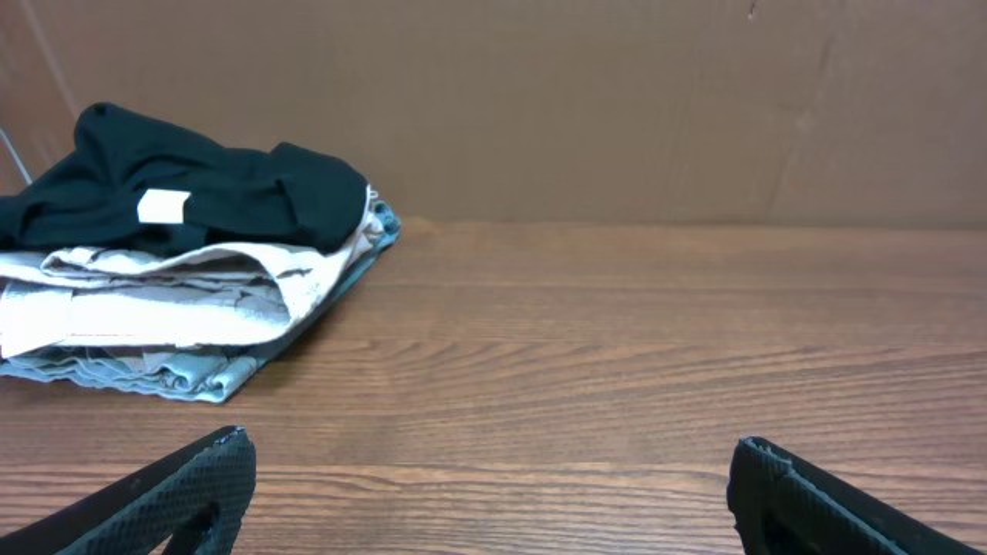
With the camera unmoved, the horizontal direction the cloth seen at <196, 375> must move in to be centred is right.
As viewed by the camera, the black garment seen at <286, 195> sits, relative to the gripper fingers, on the left.
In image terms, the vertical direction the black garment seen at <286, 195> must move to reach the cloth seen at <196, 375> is down.
